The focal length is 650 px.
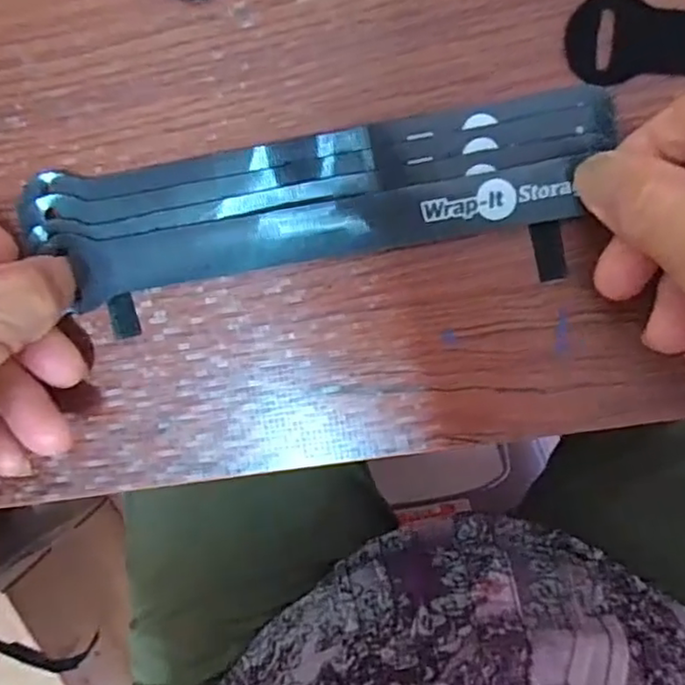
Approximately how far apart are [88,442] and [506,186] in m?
0.173

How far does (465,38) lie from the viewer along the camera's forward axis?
8.40 inches

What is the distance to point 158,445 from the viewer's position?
0.240 m

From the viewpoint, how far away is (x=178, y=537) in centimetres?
34.5

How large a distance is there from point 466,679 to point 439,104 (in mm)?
203

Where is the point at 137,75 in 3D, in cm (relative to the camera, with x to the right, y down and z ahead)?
(-7.1, -9.2, 22.6)

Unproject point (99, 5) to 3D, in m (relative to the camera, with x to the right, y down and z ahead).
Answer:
(-0.083, -0.115, 0.223)

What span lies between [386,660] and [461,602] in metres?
0.046

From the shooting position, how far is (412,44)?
215 mm

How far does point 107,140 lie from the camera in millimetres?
228

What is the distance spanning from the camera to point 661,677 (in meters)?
0.269

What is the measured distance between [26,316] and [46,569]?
0.535 m

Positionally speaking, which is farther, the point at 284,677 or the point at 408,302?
the point at 284,677

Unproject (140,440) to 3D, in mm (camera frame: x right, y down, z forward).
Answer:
(-74, 36, 241)

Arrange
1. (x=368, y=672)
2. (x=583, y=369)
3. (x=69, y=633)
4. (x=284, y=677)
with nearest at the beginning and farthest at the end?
(x=583, y=369), (x=368, y=672), (x=284, y=677), (x=69, y=633)

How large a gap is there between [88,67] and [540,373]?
190 mm

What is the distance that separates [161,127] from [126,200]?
0.028 meters

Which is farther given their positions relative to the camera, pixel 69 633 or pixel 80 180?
pixel 69 633

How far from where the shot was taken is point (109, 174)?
0.226 meters

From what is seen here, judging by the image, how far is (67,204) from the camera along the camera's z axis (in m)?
0.224

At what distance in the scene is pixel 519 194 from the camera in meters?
0.212

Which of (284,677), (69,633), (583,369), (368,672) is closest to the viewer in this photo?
(583,369)

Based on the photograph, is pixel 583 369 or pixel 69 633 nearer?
pixel 583 369
